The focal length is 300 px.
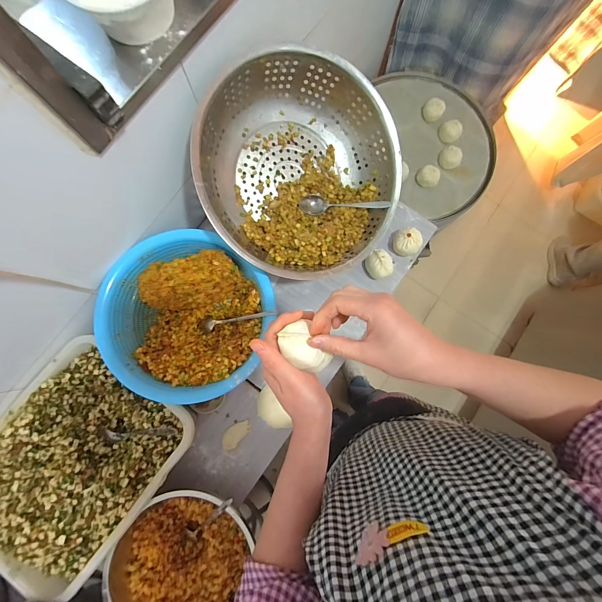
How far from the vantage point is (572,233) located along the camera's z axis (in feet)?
5.53

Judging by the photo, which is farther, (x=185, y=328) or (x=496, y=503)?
(x=185, y=328)

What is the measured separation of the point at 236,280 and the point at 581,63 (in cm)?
231.2

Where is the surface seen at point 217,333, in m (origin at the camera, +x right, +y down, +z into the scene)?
(-0.177, 0.069, 0.639)

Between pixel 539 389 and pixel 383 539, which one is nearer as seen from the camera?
pixel 383 539

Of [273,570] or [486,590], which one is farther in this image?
[273,570]

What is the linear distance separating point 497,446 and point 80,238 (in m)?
0.69

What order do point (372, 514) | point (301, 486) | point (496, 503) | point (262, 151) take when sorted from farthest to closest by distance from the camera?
point (262, 151), point (301, 486), point (372, 514), point (496, 503)

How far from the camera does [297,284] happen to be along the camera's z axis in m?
0.72

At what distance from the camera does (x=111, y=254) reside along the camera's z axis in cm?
59.1

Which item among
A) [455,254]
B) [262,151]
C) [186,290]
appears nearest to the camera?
[186,290]

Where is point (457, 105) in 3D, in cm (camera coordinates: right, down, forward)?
(56.0, -70.1, 107.4)

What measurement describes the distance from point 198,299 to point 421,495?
478 millimetres

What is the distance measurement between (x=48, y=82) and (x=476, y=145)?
46.18 inches

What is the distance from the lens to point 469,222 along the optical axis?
1.60 m

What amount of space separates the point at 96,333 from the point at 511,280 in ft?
5.82

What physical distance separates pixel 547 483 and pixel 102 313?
0.65 m

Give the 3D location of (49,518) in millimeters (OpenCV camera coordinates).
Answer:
(-439, 380, 524)

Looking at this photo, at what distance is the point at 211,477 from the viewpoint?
2.122ft

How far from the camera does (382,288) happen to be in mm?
737

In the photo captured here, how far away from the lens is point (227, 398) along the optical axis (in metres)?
0.67

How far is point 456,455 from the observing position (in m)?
0.33

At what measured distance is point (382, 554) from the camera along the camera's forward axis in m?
0.25
